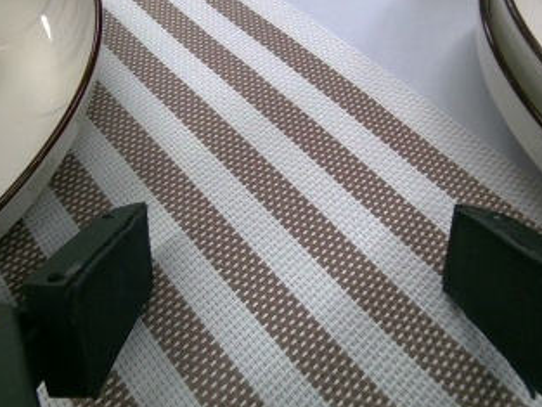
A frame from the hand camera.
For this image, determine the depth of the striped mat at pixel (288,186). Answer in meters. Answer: 0.115 m
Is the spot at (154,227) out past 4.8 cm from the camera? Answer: yes
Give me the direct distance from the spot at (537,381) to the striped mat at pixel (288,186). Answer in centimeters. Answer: 7.4 cm
